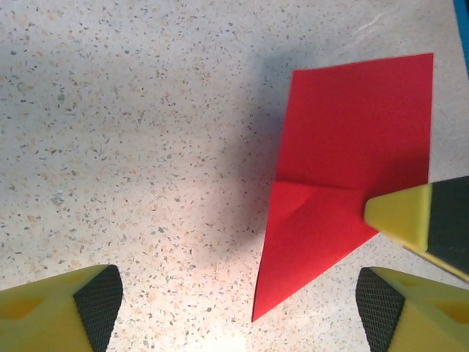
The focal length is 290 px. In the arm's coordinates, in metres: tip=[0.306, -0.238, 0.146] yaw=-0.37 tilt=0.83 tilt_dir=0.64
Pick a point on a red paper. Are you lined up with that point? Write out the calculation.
Red paper: pixel (355, 138)
Where the gripper would land if lowered straight down: (146, 253)
Error right in the picture ≈ 0.111 m
Error up in the picture ≈ 0.077 m
Picture right, in the arm's axes = (cos(yaw), sin(yaw)) = (cos(-0.37), sin(-0.37)) = (0.932, -0.362)
Picture up, in the arm's axes = (-sin(yaw), cos(yaw)) = (0.362, 0.932)
Move = error right × picture right + error up × picture up = 0.111 × (0.932, -0.362) + 0.077 × (0.362, 0.932) = (0.131, 0.032) m
Goal = tip + move = (0.306, -0.238) + (0.131, 0.032) = (0.437, -0.206) m
Distance to move = √(0.131² + 0.032²) = 0.135 m
Lined up (within 0.02 m)? 0.135 ≥ 0.02, so no
